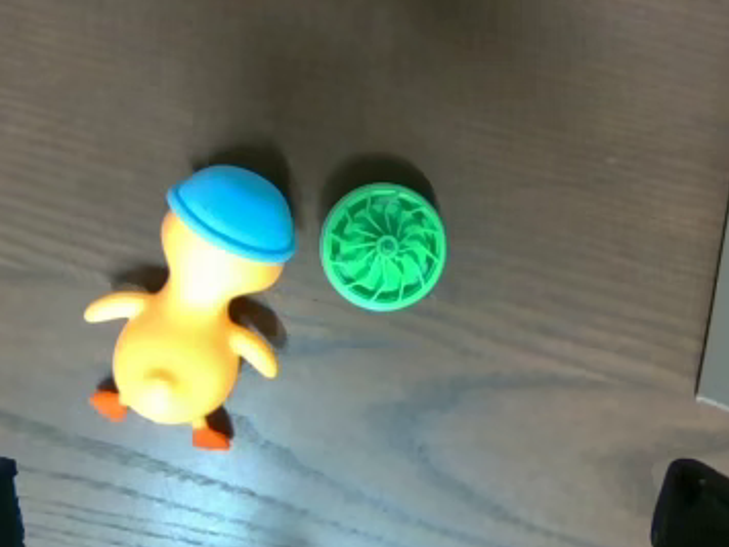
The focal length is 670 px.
- the round green ribbed disc depth along approach from the gripper tips: 17.5 centimetres
- L/R offset from the jaws to the small orange-yellow duck: left by 5.4 centimetres
- the round green ribbed disc sideways distance from gripper: right by 2.4 centimetres
